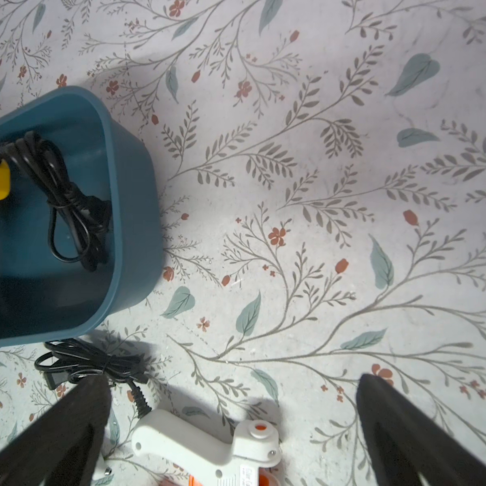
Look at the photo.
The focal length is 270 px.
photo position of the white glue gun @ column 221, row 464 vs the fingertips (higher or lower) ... Lower.
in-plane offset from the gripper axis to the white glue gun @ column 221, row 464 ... 0.009 m to the left / 0.122 m down.
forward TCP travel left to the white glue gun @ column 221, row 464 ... 0.038 m.
